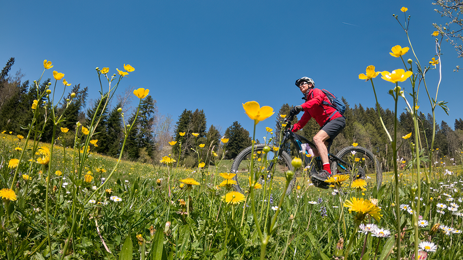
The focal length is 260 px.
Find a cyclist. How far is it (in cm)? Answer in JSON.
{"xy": [321, 118], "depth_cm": 334.0}
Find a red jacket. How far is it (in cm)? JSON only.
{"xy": [315, 109], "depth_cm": 332.4}
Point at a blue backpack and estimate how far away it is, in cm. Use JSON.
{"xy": [335, 103], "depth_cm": 329.3}
